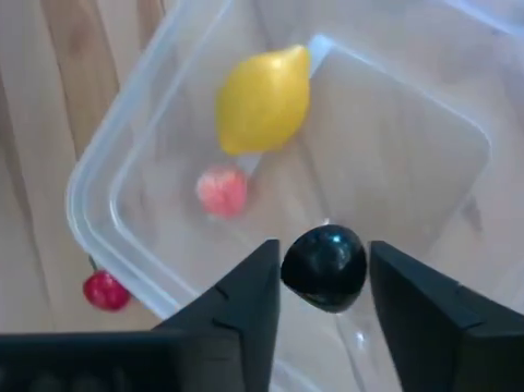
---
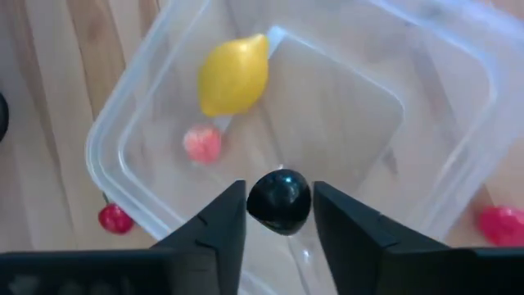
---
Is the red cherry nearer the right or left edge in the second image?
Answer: Left.
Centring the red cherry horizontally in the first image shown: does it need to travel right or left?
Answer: Right.
